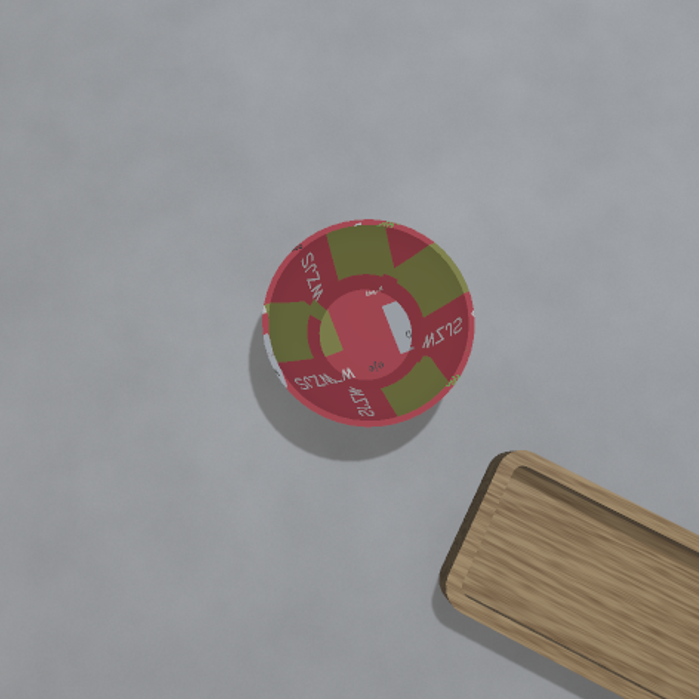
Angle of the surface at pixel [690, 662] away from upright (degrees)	90
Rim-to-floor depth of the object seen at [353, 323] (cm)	2.6
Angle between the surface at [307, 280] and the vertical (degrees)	36
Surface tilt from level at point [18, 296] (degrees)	0
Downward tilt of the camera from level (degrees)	80
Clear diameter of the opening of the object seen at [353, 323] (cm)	7.6
